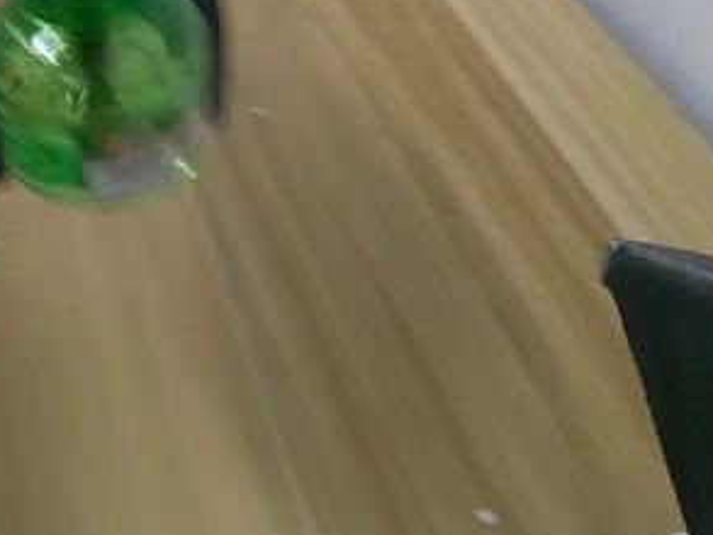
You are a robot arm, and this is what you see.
the point at (161, 475) range from camera (centimeters) ... 28.0
the point at (283, 32) camera range (centimeters) ... 40.9
depth gap the point at (395, 261) vs the point at (327, 514) (centimeters) ... 5.8
Euclidean distance the point at (161, 475) to the point at (395, 261) (centimeters) ... 11.0
3D distance between the point at (283, 32) and the point at (327, 514) (centimeters) ... 21.8
